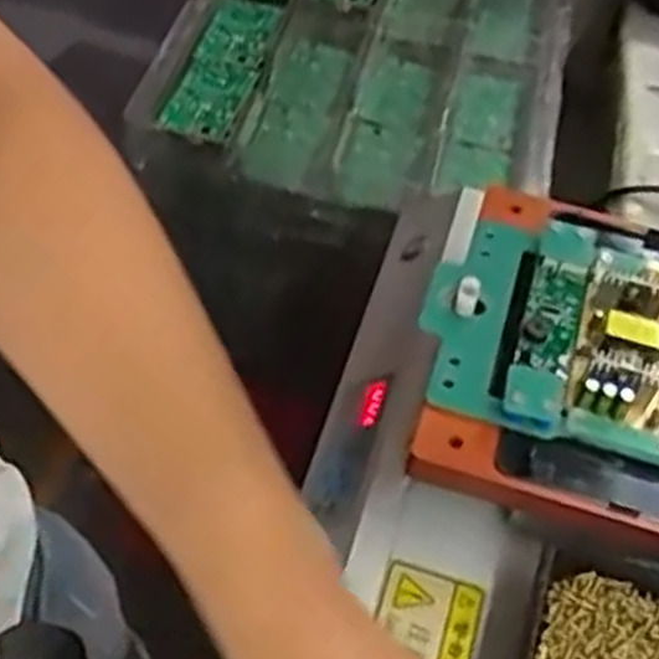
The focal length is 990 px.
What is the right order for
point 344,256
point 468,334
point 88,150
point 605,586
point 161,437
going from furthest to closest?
1. point 344,256
2. point 468,334
3. point 605,586
4. point 88,150
5. point 161,437

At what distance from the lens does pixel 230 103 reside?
34.24 inches

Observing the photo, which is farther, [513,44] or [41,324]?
[513,44]

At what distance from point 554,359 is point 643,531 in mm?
97

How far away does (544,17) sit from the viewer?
101.6 centimetres

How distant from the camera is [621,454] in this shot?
0.499m

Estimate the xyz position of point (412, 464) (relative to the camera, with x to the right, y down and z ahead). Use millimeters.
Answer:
(41, 67, 499)

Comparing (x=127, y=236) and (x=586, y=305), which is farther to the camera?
(x=586, y=305)

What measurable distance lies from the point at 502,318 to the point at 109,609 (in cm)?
39.2

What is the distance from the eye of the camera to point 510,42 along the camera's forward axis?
1.024 metres

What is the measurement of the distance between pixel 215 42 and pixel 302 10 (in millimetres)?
133

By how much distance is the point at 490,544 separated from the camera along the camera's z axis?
1.778 feet

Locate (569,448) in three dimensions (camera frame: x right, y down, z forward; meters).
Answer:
(0.118, 0.059, 0.498)

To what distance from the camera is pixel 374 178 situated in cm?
84.7

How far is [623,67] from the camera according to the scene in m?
1.041

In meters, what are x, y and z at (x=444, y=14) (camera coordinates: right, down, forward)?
(0.120, -0.328, 1.029)

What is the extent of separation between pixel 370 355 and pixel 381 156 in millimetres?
299

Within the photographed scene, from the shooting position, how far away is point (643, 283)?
1.742ft

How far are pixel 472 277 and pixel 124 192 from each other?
22.1 cm

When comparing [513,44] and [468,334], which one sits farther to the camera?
[513,44]

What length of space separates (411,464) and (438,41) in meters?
0.616

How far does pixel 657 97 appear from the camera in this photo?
1.000 metres

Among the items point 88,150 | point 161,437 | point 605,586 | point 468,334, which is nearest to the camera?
point 161,437
